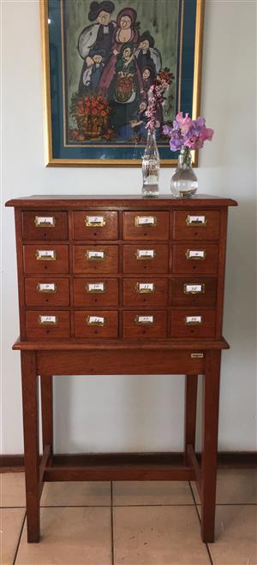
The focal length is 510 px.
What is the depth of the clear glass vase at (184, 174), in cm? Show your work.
Opposite edges: (184, 146), (184, 197)
Actual size ~ 18.0 cm
Size in pixels = 197 - 146 = 51 px
Depth = focal length * actual size / size in pixels = 510 * 18.0 / 51 = 180.0 cm
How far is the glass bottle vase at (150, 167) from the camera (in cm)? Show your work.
Opposite edges: (151, 130), (150, 196)
Actual size ~ 23.9 cm
Size in pixels = sqrt((151 - 150)**2 + (196 - 130)**2) = 66 px
Depth = focal length * actual size / size in pixels = 510 * 23.9 / 66 = 184.7 cm
